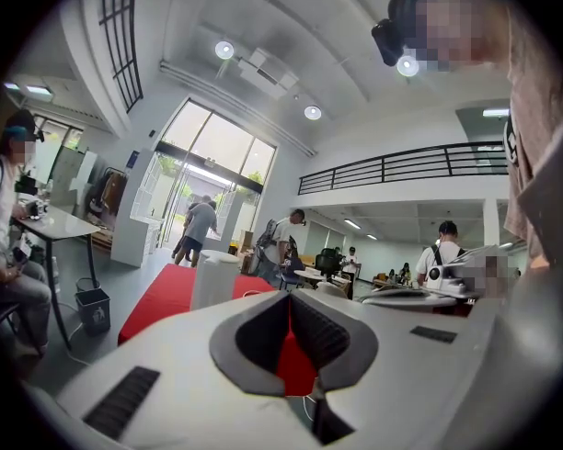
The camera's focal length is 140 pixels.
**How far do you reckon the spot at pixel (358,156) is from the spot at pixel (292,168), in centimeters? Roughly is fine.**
252 cm

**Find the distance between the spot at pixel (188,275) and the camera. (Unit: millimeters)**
723 mm

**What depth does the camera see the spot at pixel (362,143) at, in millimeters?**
3598 mm

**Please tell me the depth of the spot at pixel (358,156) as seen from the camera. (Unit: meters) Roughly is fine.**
3.66 m

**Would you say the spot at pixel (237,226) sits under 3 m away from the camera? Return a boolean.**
False

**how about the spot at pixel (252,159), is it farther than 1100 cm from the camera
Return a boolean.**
False

